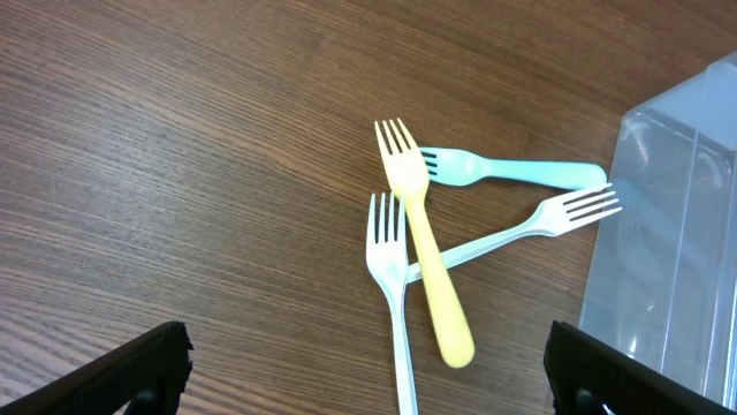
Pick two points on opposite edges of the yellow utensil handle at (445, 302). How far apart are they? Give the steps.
True size ≈ 10.4 cm
Opposite edges: (418, 202), (462, 366)
Apparent size = √((462 − 418)² + (366 − 202)²) = 170 px
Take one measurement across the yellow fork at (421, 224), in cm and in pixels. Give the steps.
True size ≈ 16.2 cm
Opposite edges: (392, 120), (462, 366)
Apparent size = √((462 − 392)² + (366 − 120)²) = 256 px
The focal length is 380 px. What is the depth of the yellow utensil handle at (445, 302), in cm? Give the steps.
Depth = focal length × true size ÷ apparent size = 380 × 10.4 ÷ 170 = 23.2 cm
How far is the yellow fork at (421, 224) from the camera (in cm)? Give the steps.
Depth = focal length × true size ÷ apparent size = 380 × 16.2 ÷ 256 = 24.0 cm
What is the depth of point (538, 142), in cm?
27.9
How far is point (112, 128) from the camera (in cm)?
21.5
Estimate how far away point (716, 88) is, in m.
0.238
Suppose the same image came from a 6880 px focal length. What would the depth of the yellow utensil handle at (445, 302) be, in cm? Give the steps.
Depth = focal length × true size ÷ apparent size = 6880 × 10.4 ÷ 170 = 420.9 cm
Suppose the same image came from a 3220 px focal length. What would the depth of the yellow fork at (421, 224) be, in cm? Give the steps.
Depth = focal length × true size ÷ apparent size = 3220 × 16.2 ÷ 256 = 203.8 cm
